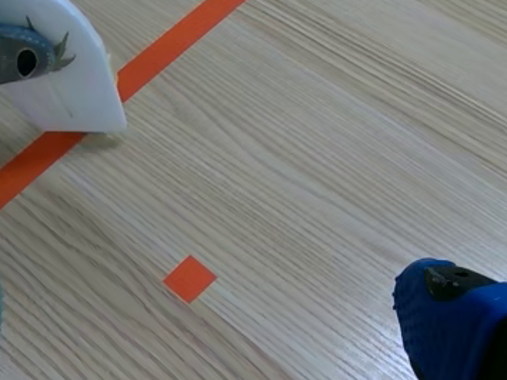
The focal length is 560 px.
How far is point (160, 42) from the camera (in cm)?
35.5
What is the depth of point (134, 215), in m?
0.303
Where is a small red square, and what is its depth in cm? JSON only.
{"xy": [190, 279], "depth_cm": 28.7}
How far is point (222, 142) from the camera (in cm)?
32.3
